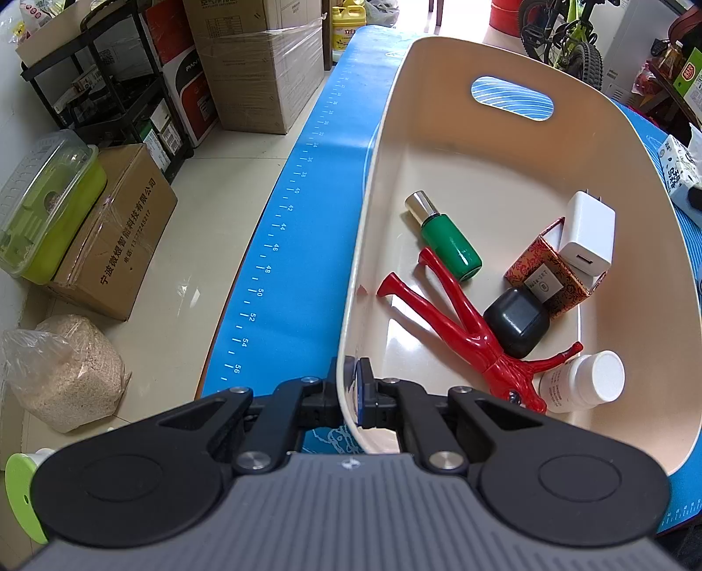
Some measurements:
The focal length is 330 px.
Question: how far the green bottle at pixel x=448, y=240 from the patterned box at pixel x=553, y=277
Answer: approx 8.0 cm

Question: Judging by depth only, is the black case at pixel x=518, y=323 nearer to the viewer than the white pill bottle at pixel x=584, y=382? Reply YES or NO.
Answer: NO

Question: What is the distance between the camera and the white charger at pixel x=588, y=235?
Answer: Somewhere near 16.4 cm.

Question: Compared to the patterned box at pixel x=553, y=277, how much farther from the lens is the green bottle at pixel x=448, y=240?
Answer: My estimate is 3.4 cm.

